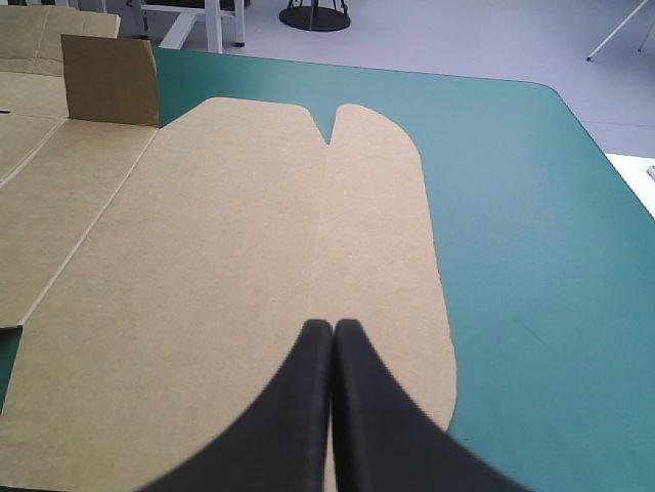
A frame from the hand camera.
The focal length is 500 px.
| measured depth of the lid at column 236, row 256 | 15 in |
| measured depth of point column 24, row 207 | 16 in |
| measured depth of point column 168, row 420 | 11 in |
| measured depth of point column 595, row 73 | 106 in |
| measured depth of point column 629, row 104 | 95 in |
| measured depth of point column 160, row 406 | 11 in |
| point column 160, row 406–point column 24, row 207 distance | 9 in |
